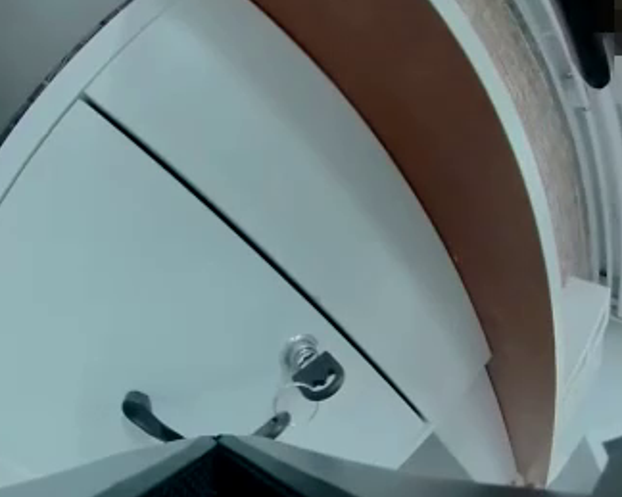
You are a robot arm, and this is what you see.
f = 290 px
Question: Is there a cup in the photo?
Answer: No, there is no cup in view.

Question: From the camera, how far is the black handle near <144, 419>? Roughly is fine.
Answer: 4 inches

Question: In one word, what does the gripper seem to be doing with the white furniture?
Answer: Opening

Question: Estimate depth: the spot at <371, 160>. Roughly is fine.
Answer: 6 inches

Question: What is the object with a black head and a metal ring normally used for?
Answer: Turning a lock

